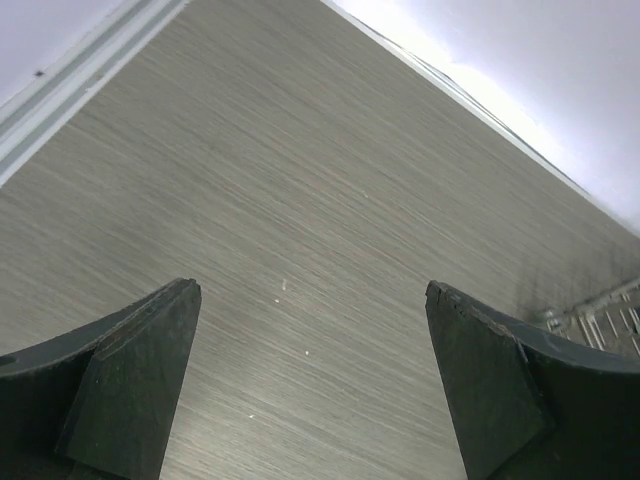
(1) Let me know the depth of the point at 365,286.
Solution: 41.0 cm
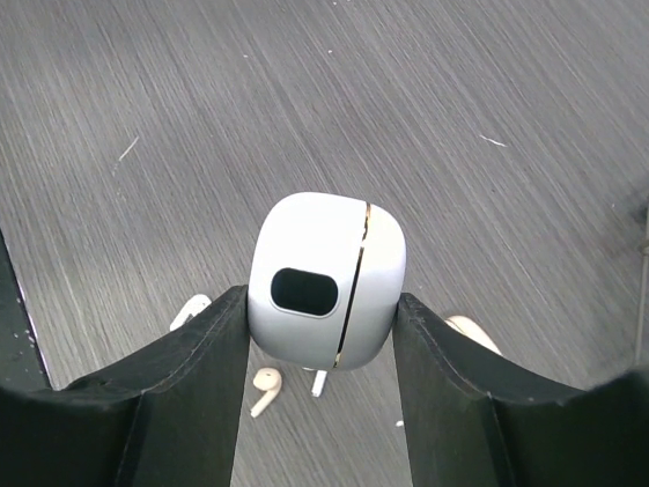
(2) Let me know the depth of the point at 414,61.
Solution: 39.8 cm
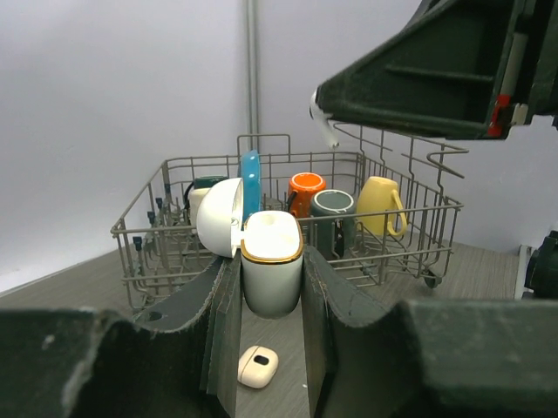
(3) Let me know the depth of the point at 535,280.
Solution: 42.6 cm
